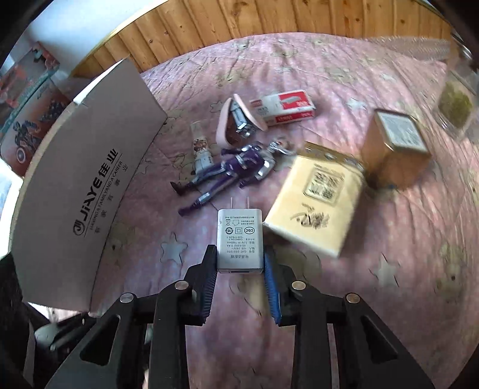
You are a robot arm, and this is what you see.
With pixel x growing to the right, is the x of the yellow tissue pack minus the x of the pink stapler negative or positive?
Positive
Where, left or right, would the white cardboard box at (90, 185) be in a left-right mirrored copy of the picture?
Right
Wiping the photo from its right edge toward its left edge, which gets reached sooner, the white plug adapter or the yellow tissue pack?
The yellow tissue pack
